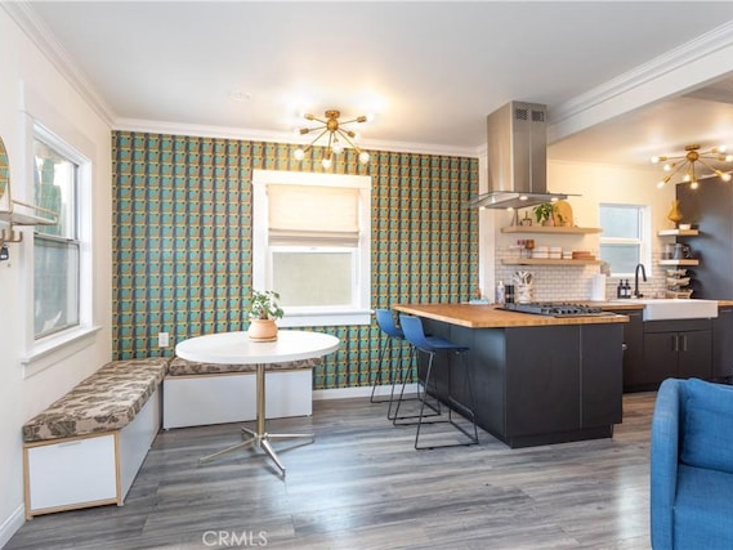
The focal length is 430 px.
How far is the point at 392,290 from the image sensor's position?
14.8 ft

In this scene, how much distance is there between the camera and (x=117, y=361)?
146 inches

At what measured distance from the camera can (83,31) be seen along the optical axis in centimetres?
235

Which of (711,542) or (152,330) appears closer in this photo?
(711,542)

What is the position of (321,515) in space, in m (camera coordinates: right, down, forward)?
(-0.24, 1.26, 2.24)

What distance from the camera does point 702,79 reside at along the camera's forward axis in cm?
263

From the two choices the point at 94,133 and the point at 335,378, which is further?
the point at 335,378

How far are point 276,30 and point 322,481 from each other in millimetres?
2629

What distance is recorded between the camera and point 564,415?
10.3 feet

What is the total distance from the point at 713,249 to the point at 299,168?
500 centimetres

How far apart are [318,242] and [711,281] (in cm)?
479

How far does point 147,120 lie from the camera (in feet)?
12.3

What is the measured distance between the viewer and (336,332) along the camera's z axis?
4344mm

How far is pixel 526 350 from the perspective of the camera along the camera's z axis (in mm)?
3038

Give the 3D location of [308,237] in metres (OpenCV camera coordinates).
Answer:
(-0.57, -0.37, 4.21)

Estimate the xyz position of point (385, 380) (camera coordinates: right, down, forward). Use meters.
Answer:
(0.20, 1.10, 4.49)

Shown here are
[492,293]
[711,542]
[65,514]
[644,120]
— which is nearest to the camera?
[711,542]

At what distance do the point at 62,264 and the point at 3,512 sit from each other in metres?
1.55

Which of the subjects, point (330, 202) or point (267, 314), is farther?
point (330, 202)

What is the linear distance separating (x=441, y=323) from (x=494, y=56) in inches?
90.8

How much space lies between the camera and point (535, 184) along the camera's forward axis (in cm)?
357

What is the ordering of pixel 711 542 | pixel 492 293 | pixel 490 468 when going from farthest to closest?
pixel 492 293 > pixel 490 468 > pixel 711 542

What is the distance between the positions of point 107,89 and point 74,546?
2.93 m
